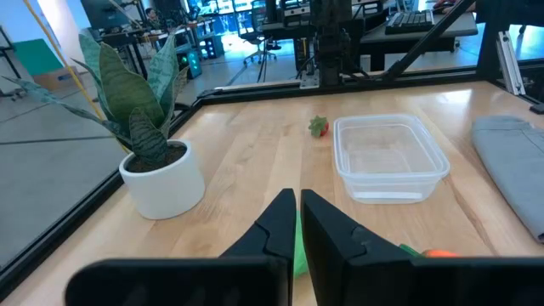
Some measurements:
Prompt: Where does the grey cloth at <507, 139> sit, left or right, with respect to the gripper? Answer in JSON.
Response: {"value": "right"}

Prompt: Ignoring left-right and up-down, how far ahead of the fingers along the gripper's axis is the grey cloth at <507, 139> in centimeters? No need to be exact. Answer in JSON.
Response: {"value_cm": 28}

